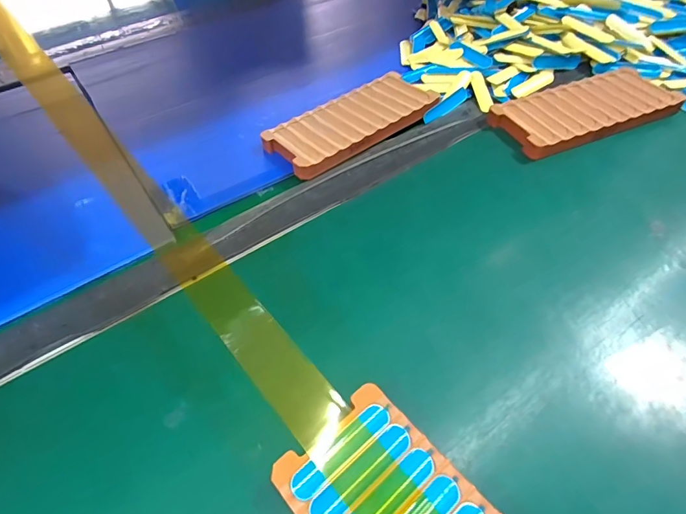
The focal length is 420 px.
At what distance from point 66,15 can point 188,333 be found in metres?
0.742

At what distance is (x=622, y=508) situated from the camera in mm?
216

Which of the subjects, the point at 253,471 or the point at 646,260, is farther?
the point at 646,260

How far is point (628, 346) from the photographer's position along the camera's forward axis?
0.270 m

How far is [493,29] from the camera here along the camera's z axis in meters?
0.521

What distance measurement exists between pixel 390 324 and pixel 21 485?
0.234 metres

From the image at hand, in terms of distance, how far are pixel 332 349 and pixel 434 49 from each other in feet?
1.375

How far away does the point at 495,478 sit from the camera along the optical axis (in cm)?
22.1

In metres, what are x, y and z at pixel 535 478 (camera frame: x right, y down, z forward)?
(0.100, 0.115, 0.223)

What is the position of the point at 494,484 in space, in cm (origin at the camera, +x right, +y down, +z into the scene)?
(7.8, 11.7, 21.9)

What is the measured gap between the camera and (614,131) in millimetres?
409

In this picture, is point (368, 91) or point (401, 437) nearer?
point (401, 437)

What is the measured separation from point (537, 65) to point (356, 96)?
213 millimetres

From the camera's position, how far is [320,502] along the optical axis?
0.202 m

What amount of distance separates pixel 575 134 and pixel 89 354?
43.5 centimetres

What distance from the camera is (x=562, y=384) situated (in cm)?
25.8

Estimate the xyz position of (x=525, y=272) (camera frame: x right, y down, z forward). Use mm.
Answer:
(132, 11, 311)

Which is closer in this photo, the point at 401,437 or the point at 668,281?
the point at 401,437

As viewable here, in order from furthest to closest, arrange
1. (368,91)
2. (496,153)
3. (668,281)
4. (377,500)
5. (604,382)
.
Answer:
1. (368,91)
2. (496,153)
3. (668,281)
4. (604,382)
5. (377,500)

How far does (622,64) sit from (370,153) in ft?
1.047

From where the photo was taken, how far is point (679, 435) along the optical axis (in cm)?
24.0

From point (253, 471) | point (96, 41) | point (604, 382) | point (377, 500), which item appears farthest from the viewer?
point (96, 41)

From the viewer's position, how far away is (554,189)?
374 millimetres
